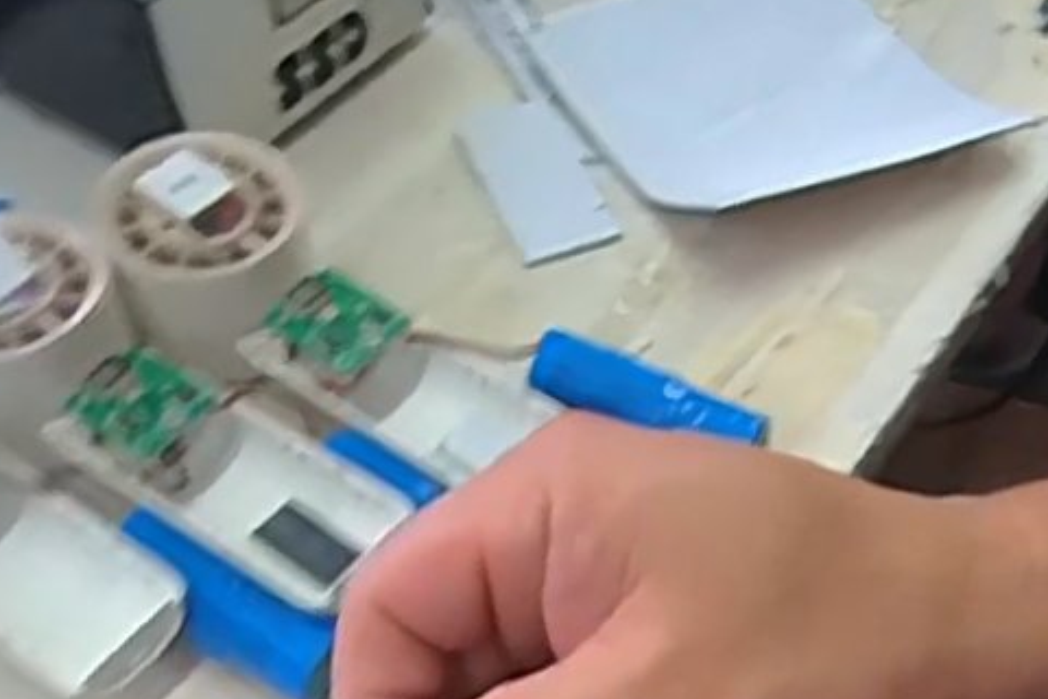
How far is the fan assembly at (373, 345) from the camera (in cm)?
39.0
